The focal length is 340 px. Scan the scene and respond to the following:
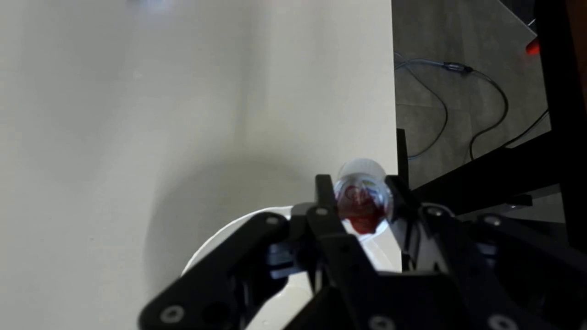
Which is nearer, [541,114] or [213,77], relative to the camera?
[213,77]

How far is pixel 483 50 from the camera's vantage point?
1471 millimetres

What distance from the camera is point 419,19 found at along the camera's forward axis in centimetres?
146.9

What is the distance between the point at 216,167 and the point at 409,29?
1416 millimetres

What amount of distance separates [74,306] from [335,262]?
9.69 inches

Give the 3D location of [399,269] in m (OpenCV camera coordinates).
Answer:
(0.087, 0.087, 0.283)

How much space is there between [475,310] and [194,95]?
280 mm

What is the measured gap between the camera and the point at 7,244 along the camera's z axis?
253 mm

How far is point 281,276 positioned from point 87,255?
208mm

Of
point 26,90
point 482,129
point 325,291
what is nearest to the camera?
point 325,291

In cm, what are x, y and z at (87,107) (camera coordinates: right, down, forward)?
(-17.7, -5.1, 28.7)

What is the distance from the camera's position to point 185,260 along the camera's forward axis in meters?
0.265

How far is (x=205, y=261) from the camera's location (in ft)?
0.322

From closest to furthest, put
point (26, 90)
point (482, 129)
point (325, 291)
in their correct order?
point (325, 291) → point (26, 90) → point (482, 129)

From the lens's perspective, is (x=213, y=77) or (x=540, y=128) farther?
(x=540, y=128)

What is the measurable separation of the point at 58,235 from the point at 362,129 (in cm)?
26.6

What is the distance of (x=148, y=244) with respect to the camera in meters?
0.265

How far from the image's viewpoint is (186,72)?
0.307m

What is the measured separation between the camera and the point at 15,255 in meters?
0.252

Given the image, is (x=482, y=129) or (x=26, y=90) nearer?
(x=26, y=90)

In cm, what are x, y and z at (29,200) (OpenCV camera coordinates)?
(-20.8, 2.7, 26.3)

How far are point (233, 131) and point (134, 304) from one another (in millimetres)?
156

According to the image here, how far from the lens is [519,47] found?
150.2 cm
